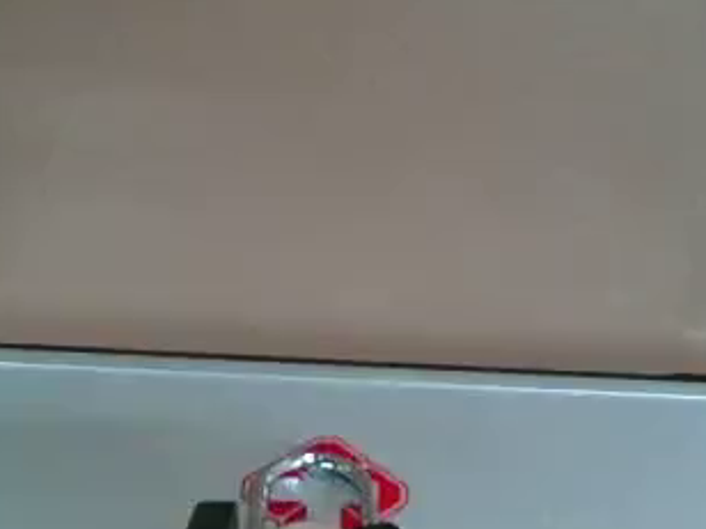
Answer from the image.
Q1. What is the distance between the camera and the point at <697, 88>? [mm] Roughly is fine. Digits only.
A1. 204

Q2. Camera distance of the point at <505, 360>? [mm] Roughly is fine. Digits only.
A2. 241

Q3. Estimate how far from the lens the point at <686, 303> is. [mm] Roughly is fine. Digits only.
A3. 231

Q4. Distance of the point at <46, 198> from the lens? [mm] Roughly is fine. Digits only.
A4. 219

